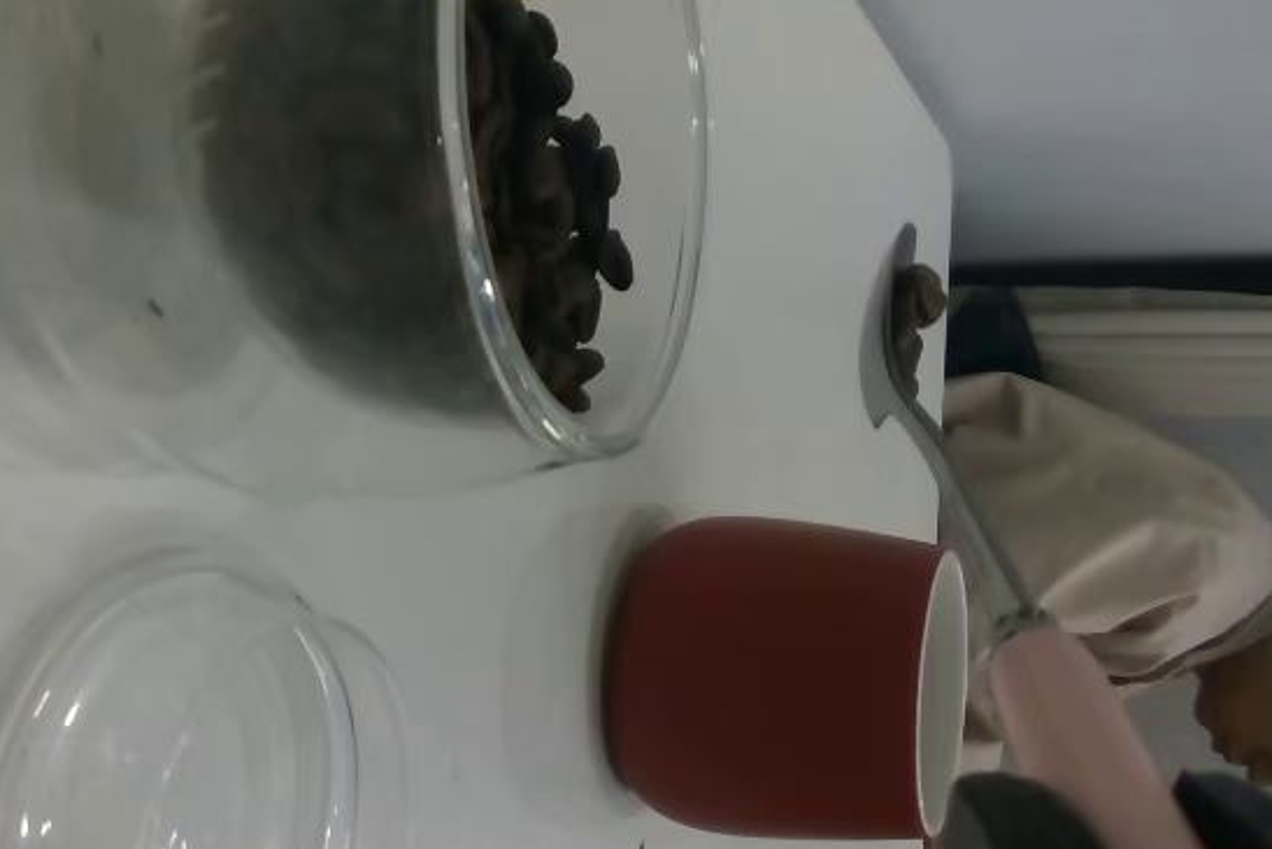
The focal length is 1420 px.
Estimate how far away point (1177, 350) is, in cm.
112.8
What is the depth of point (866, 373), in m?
0.683
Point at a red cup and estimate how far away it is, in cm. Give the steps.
Position in the image: (791, 657)
Endpoints: (774, 837), (798, 523)
Size in pixels = √((798 - 774)² + (837 - 523)²) = 315 px
True size ≈ 8.6 cm
Depth = focal length · true size / size in pixels = 1420 · 8.6 / 315 = 38.8 cm
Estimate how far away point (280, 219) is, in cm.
17.2
